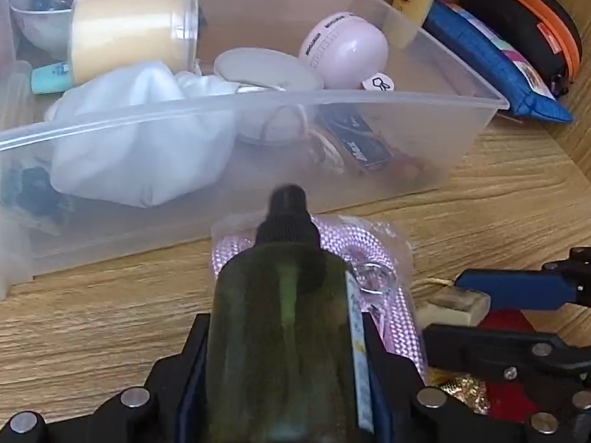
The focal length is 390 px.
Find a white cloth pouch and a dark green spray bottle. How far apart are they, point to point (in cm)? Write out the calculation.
White cloth pouch: pixel (154, 161), depth ≈ 11.6 cm
Dark green spray bottle: pixel (286, 372), depth ≈ 7.8 cm
Difference in the image plane ≈ 6.6 cm
Depth difference = 11.6 - 7.8 = 3.8 cm
Total distance = √(difference in the image plane² + depth difference²) = √(6.6² + 3.8²) = 7.6 cm
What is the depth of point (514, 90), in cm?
27.9
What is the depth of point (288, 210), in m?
0.120
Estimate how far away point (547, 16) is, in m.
0.278
